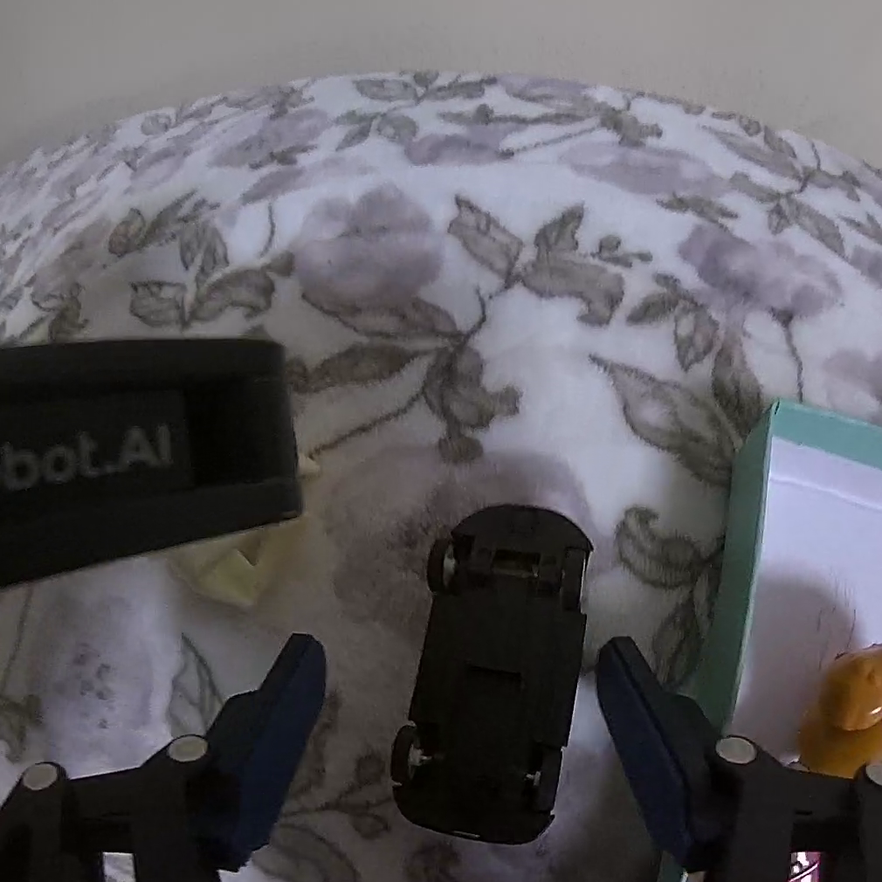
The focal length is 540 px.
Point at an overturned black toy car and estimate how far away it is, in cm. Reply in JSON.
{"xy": [492, 686], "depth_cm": 10.5}
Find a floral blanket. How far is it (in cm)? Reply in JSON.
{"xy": [535, 306], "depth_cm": 17.0}
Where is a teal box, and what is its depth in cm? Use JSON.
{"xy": [745, 551], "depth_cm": 11.0}
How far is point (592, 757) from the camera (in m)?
0.117
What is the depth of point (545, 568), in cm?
11.5
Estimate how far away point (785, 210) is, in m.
0.183
